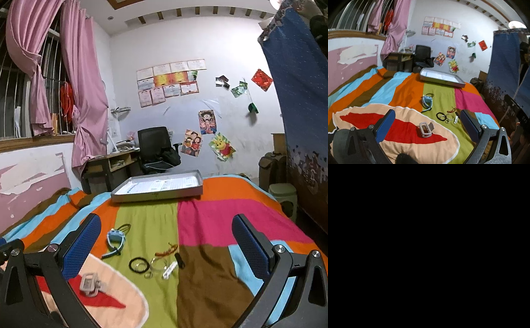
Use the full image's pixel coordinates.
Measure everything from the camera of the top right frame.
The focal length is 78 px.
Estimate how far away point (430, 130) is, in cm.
26.1
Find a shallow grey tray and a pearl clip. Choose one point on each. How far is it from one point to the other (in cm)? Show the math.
Shallow grey tray: at (454, 82), depth ≈ 53.3 cm
Pearl clip: at (455, 119), depth ≈ 37.7 cm
Offset in the image plane ≈ 21.2 cm
Depth offset = 53.3 − 37.7 = 15.6 cm
Total distance = √(offset in the image plane² + depth offset²) = √(21.2² + 15.6²) = 26.3 cm
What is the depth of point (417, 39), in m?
2.03
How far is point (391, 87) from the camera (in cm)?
52.6
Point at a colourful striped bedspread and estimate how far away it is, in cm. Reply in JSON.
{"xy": [439, 95], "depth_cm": 48.5}
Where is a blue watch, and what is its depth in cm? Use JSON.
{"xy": [427, 101], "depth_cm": 43.2}
